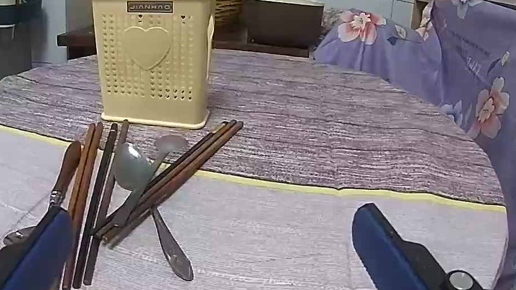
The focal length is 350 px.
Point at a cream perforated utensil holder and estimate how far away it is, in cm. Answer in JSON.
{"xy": [153, 38], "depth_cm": 37.9}
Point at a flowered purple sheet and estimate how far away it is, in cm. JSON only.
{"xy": [505, 56], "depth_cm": 61.1}
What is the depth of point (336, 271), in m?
0.20
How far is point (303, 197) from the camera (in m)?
0.29
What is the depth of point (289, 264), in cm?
21.3
